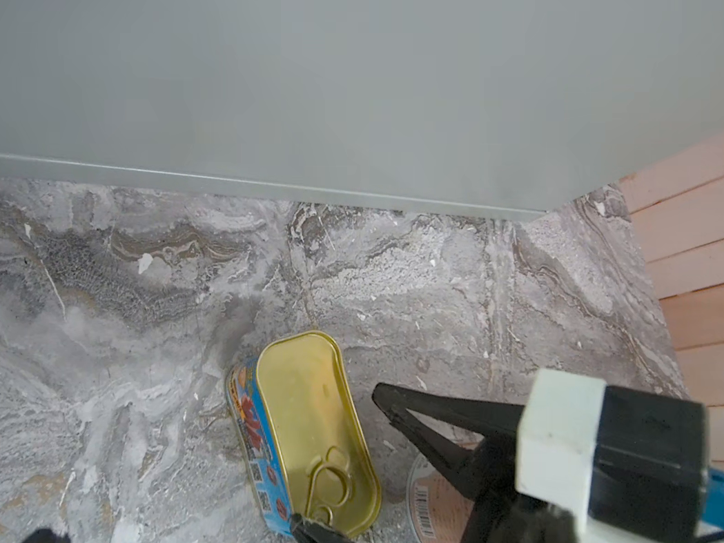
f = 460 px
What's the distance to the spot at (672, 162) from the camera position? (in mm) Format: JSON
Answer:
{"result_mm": 701}
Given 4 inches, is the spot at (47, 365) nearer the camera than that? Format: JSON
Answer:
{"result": false}
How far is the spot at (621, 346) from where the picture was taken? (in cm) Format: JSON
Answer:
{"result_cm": 55.2}
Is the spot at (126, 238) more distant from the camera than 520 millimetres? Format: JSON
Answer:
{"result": false}
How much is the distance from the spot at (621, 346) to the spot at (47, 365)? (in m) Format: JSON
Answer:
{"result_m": 0.551}
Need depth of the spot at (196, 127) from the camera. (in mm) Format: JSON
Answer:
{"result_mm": 228}
